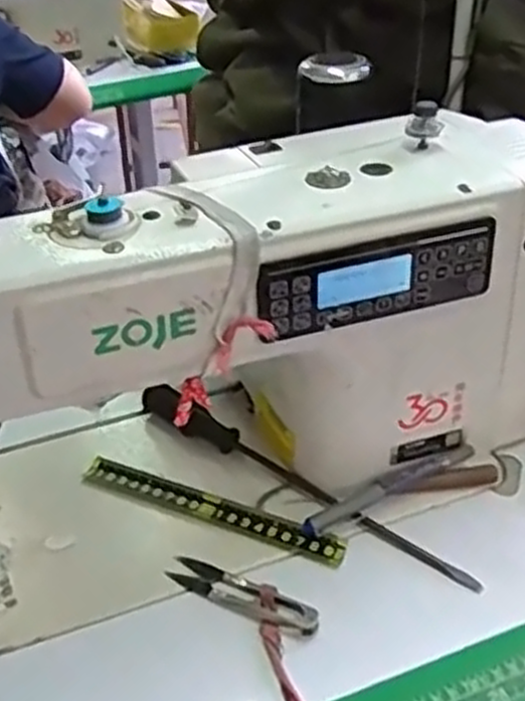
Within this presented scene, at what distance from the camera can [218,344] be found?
47.6cm

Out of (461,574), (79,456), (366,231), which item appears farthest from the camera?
(79,456)

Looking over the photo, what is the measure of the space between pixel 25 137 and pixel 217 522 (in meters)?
1.20

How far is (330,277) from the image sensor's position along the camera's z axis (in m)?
0.48

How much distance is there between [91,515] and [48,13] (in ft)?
3.89

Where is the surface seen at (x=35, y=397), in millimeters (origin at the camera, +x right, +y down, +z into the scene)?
(-129, 27, 453)

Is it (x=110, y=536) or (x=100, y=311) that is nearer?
(x=100, y=311)

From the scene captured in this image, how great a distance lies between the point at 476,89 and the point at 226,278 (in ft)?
1.59

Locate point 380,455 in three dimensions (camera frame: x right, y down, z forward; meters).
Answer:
(0.081, 0.072, 0.580)

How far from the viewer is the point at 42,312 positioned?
1.416ft

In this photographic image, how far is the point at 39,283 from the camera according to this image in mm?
428

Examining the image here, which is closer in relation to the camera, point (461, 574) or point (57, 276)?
point (57, 276)

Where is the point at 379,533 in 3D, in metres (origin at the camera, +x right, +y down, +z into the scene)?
(0.077, 0.120, 0.556)

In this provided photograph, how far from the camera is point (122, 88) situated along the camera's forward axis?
144.9cm

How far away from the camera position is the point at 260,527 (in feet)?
1.87

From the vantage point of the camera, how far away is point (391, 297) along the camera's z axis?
19.76 inches

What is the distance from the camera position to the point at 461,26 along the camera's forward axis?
0.79m

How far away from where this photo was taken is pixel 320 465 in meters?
0.58

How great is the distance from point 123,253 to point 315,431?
0.20 meters

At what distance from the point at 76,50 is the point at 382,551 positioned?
127.3 centimetres

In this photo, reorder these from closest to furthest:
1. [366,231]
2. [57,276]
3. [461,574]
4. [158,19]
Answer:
[57,276] → [366,231] → [461,574] → [158,19]

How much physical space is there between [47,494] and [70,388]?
0.552 ft

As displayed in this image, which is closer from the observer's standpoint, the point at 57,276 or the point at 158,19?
the point at 57,276
